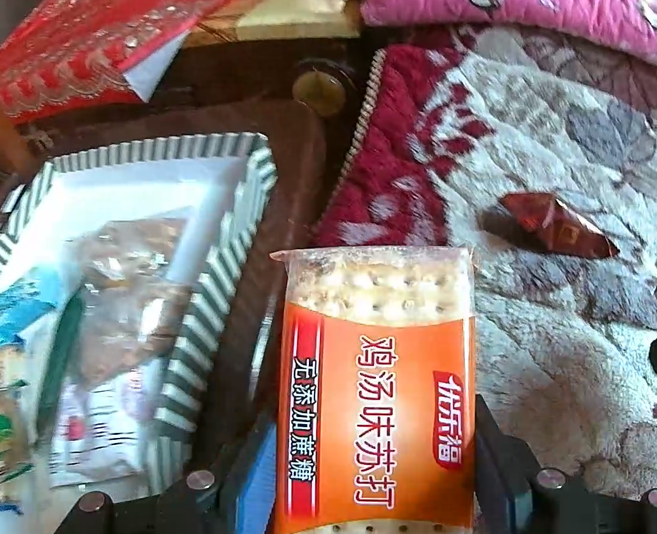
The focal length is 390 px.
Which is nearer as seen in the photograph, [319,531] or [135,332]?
[319,531]

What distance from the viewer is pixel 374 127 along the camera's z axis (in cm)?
32.1

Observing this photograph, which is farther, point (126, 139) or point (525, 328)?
point (126, 139)

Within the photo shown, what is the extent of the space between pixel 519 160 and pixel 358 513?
0.270 m

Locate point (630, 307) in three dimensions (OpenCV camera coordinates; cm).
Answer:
(18.2, 2.1, 18.3)

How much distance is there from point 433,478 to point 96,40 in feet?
2.589

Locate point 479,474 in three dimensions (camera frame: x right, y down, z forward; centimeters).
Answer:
(3.8, 5.3, 8.4)

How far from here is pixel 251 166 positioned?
21.4 centimetres

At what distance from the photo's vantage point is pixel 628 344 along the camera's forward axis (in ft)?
0.585

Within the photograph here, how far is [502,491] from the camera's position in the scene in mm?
66

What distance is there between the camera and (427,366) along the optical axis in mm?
100

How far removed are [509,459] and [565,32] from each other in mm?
400

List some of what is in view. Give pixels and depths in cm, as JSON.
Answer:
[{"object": "striped box", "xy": [217, 319], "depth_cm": 19.4}, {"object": "red cloth", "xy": [126, 28], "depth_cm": 51.8}, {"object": "orange soda-cracker pack", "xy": [375, 420], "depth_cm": 9.6}, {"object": "dark wooden table", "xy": [283, 180], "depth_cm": 26.3}]

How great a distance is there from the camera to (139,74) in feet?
1.513

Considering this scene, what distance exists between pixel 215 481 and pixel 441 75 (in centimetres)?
34.9

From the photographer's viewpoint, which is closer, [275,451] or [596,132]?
[275,451]

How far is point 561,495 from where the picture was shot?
0.058 m

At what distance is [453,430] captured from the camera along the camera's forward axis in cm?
9.2
